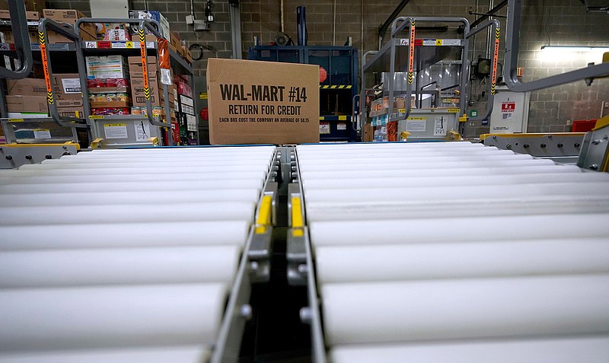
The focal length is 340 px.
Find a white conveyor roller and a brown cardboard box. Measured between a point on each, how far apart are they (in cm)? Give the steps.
White conveyor roller: pixel (435, 171), depth ~ 84.1 cm
Brown cardboard box: pixel (262, 102), depth ~ 143.2 cm
Offset in the image plane ~ 59.8 cm
Depth offset = 143.2 - 84.1 = 59.1 cm
Distance = sqrt(offset in the image plane**2 + depth offset**2) = sqrt(59.8**2 + 59.1**2) = 84.1 cm
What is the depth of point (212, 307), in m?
0.514
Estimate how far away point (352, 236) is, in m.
0.616
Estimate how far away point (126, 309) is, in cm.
52.1
